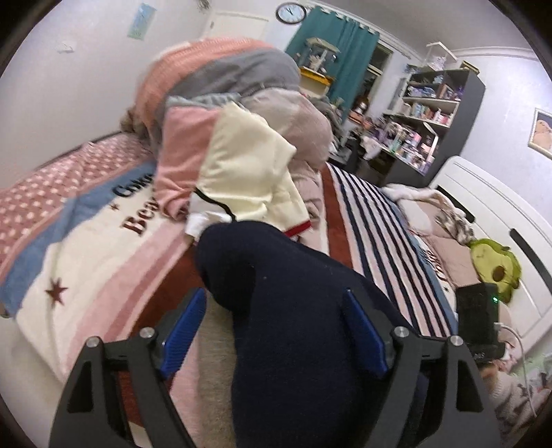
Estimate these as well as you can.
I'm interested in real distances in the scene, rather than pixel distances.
Question: need distance the spot at [378, 207] to the spot at [412, 81]
A rough figure will do.
Answer: ~228 cm.

Question: Seen from the camera, which is farther off, the spot at [378, 207] or the spot at [218, 192]?
Answer: The spot at [378, 207].

Question: How far is the spot at [213, 98] from where the picture was taken? A rough figure will do.
Answer: ~41 cm.

Question: Estimate the real-world distance between the spot at [218, 192] and the spot at [106, 271]. A rough figure will do.
Answer: ~24 cm.

Question: Could you estimate how far the spot at [415, 89] is from the camera? A rough figure will do.
Answer: ~167 cm.

Question: Who's closer to the camera, the spot at [412, 81] or the spot at [316, 221]?
Answer: The spot at [316, 221].

